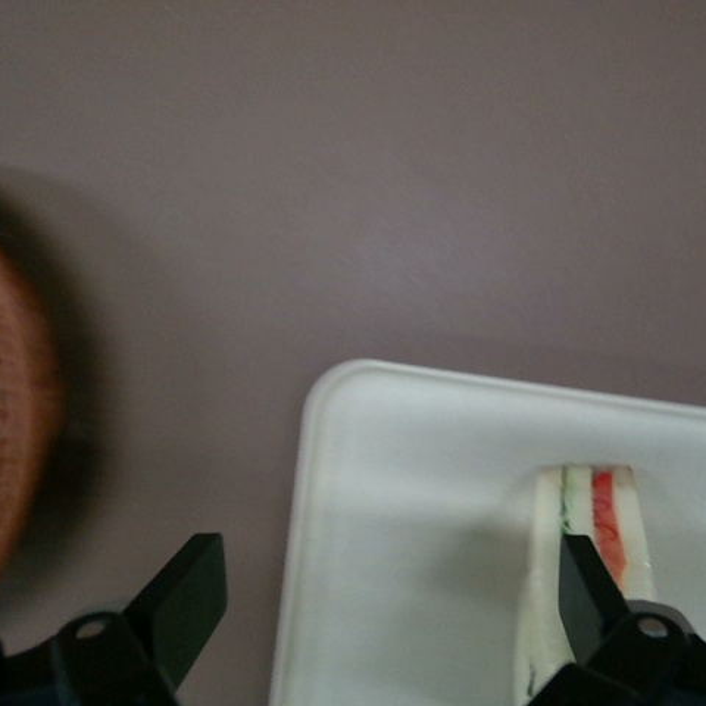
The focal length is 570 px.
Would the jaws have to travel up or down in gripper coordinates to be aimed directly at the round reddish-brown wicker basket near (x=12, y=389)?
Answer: up
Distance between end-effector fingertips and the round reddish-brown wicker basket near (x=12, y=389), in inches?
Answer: approx. 8.8in
